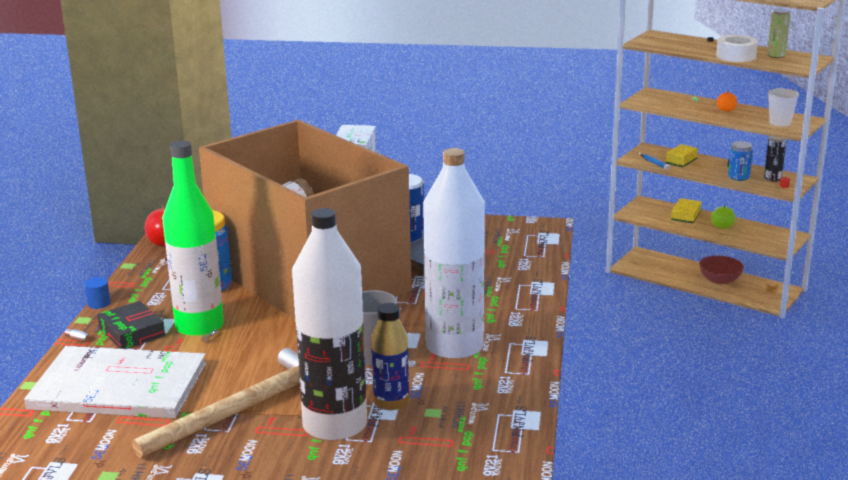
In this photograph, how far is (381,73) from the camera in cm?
597.5

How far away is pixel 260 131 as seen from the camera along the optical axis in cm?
207.3

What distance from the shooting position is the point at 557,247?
84.82 inches

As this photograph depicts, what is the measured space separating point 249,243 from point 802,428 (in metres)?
1.79

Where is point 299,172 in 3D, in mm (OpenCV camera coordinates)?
(-220, -119, 2155)

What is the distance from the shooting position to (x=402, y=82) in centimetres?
584.0

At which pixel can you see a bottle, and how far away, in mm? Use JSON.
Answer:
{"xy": [330, 333], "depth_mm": 1555}

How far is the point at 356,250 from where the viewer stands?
1902 mm

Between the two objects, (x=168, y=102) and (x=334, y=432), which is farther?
(x=168, y=102)

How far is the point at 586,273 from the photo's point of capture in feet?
13.04

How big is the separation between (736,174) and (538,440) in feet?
7.32

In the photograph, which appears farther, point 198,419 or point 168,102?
point 168,102

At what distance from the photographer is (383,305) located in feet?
5.43

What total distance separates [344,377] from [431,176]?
125.82 inches

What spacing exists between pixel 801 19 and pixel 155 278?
14.150 ft

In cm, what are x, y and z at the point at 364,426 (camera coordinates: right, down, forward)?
(-8.0, 25.2, 164.9)

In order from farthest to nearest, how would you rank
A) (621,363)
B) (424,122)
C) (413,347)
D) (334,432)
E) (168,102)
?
1. (424,122)
2. (168,102)
3. (621,363)
4. (413,347)
5. (334,432)

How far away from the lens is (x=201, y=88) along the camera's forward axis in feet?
13.70
